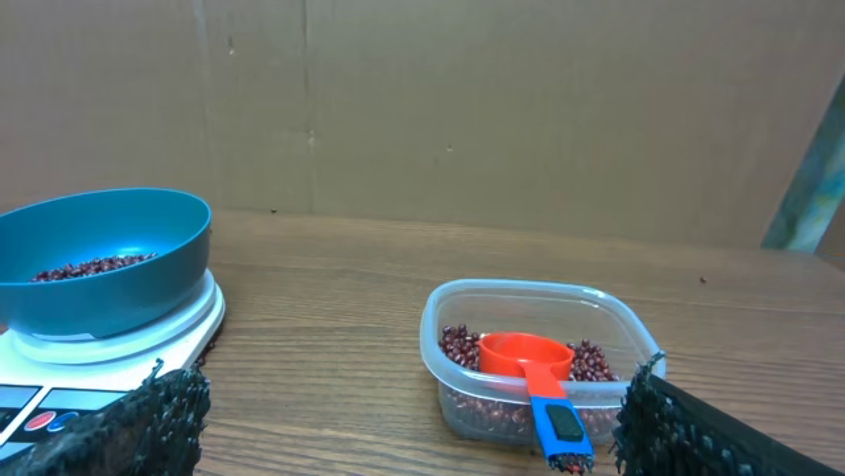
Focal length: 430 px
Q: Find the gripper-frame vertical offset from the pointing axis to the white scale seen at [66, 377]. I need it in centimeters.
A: It's 14.5 centimeters down in the gripper's frame.
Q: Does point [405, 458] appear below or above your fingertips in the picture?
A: Point [405, 458] appears below the fingertips in the picture.
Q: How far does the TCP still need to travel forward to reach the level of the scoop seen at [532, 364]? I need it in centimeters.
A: 13.9 centimeters from the fingertips.
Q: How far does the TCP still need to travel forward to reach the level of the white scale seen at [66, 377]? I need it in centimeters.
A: 15.8 centimeters from the fingertips.
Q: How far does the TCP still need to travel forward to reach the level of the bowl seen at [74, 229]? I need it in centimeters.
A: 28.0 centimeters from the fingertips.
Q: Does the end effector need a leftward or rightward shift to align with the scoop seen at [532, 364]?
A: The answer is right.
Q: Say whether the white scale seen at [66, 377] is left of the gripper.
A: Yes.
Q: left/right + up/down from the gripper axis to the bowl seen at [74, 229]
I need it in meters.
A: The gripper should go 0.316 meters left and 0.084 meters down.
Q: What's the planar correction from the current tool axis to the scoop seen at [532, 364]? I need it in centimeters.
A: Shift 7.0 centimeters right and 11.3 centimeters down.
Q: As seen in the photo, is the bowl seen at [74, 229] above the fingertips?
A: Yes.
